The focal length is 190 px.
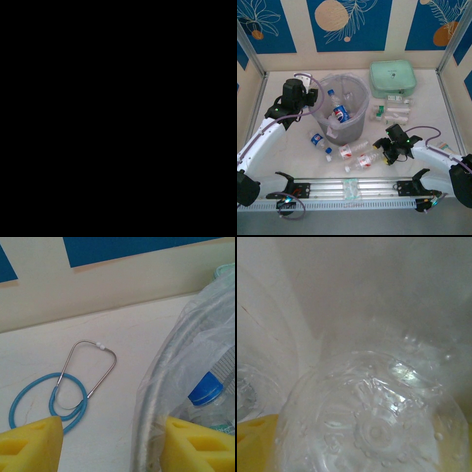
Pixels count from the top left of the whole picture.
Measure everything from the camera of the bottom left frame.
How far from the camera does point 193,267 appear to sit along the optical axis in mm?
515

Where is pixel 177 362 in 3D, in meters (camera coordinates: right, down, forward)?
(0.033, 0.004, 0.106)

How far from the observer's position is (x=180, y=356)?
109 mm

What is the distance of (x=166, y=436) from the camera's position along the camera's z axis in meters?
0.079

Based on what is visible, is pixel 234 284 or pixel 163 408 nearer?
pixel 163 408

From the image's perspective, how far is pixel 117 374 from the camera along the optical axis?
0.416m

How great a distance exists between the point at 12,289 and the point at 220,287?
0.459m

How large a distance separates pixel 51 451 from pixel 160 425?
0.046 meters

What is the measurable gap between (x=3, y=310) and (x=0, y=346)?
0.305 ft

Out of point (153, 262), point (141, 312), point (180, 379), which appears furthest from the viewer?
point (141, 312)

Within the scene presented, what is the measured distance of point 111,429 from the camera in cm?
35.3

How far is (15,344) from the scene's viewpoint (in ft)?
1.572

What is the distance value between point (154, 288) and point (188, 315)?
448 mm

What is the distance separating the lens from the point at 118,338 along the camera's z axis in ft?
1.550

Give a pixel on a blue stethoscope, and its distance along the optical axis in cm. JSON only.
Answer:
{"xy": [86, 402], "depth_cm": 37.4}

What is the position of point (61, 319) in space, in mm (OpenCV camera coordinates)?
(-159, -100, 540)

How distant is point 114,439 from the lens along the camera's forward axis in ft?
1.121

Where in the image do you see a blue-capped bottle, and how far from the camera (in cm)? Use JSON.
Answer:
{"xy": [205, 391], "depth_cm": 17.0}
